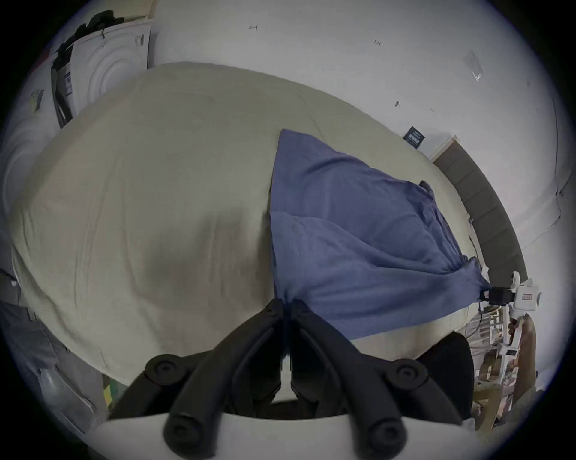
The spot at pixel (381,229) lies at roughly 0.251 m from the camera.
In camera coordinates, the spot at pixel (243,263) has a depth of 0.172 m.
The camera sees the spot at pixel (176,290) at a depth of 0.134 m.
In camera coordinates, the spot at pixel (388,162) has a depth of 0.459 m.
The camera sees the spot at pixel (355,90) at a depth of 0.742 m.
Comparing how far the spot at pixel (406,128) and the spot at pixel (279,177) are from the camera, the nearer is the spot at pixel (279,177).
The segment joining the spot at pixel (406,128) and the spot at pixel (279,177) has a length of 1.273 m.
